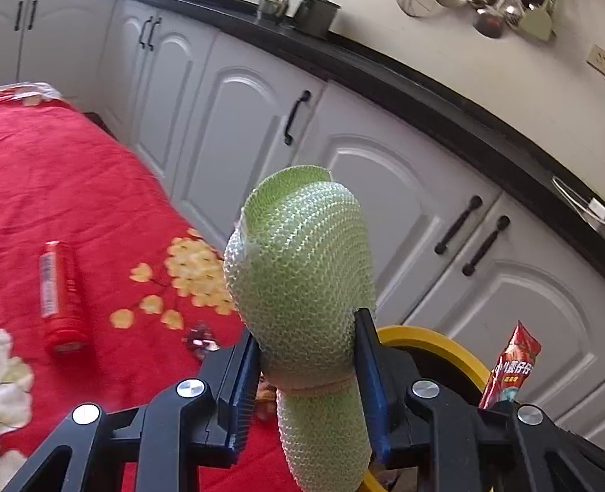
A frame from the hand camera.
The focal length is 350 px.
**Estimate the camera's range to the surface at (x=518, y=81). Answer in centimeters. Answer in JSON.**
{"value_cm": 84.2}

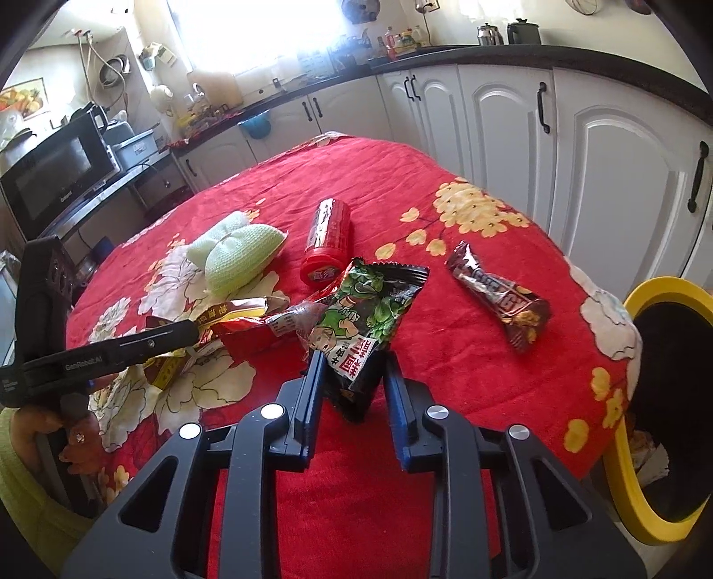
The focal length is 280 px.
**Estimate the camera's range to the surface at (x=132, y=363). Answer in centimeters. Answer in JSON.**
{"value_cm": 12.4}

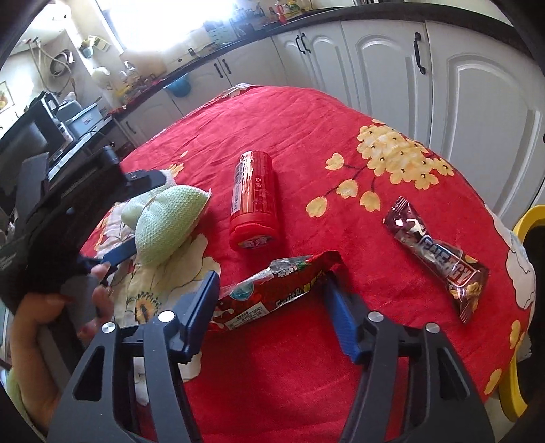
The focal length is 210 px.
**Estimate the camera's range to the surface at (x=120, y=176). Answer in centimeters. Answer in JSON.**
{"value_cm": 11.2}

